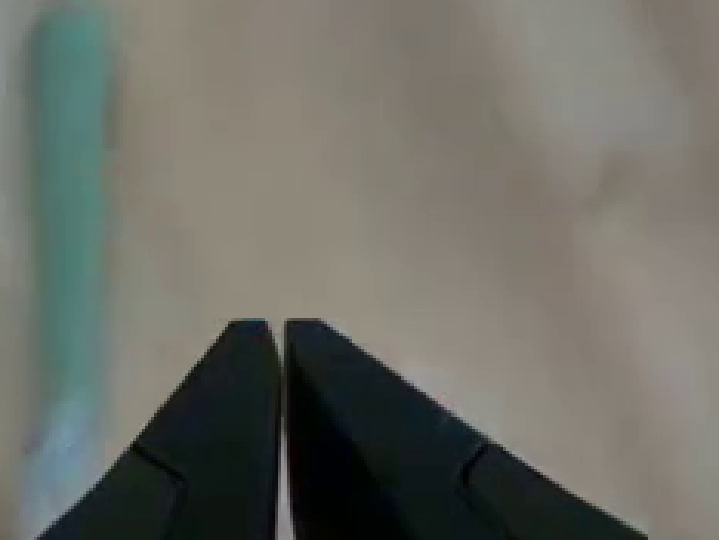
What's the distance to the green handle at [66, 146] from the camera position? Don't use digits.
two hundred thirty-one millimetres

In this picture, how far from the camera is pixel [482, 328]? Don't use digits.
two hundred forty-seven millimetres

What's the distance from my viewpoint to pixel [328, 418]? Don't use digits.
eighty-seven millimetres

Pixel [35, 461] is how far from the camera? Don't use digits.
two hundred fifty-one millimetres

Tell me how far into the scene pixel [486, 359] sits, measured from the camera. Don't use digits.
two hundred forty-nine millimetres

